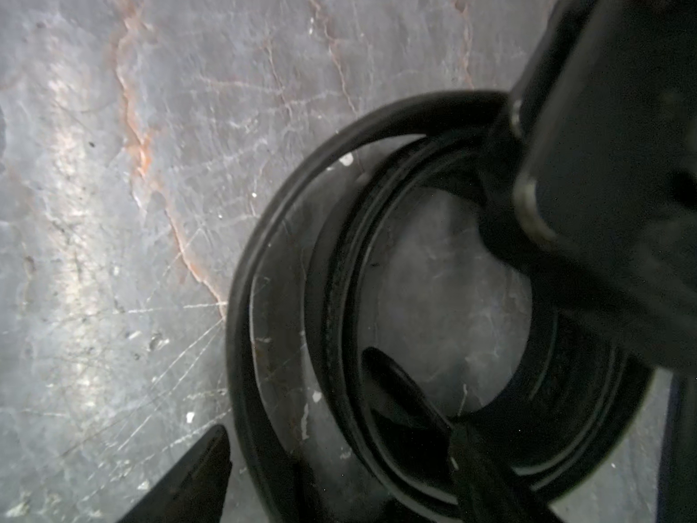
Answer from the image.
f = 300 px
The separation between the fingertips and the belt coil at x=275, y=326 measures 50 mm.
